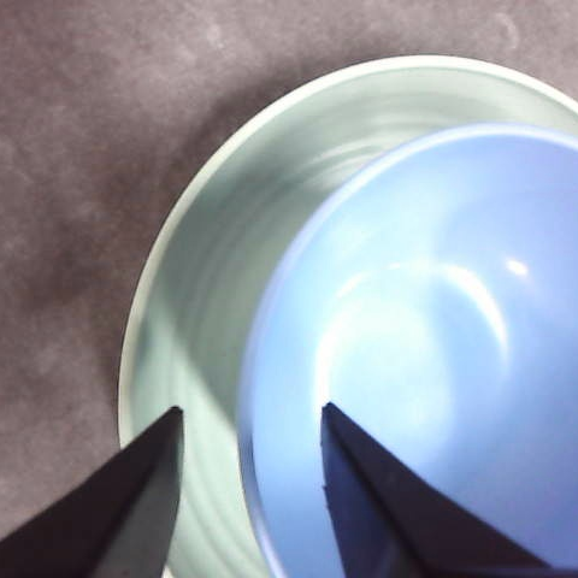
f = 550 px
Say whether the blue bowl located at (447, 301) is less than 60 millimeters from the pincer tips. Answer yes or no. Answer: No
